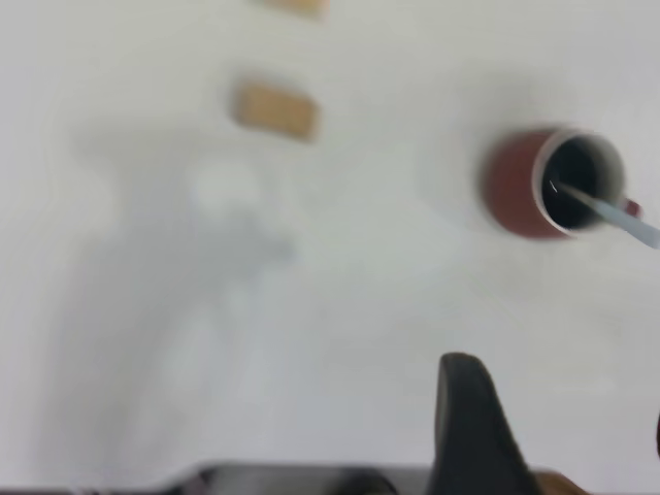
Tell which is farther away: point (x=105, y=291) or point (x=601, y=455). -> I'd go with point (x=601, y=455).
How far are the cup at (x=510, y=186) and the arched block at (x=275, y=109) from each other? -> Somewhere around 20.5 centimetres.
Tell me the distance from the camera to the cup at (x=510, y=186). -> Maybe 53.1 centimetres.
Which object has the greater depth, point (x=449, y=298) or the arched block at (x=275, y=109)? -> That's point (x=449, y=298).
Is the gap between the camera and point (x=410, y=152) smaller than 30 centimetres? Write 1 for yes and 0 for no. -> 0
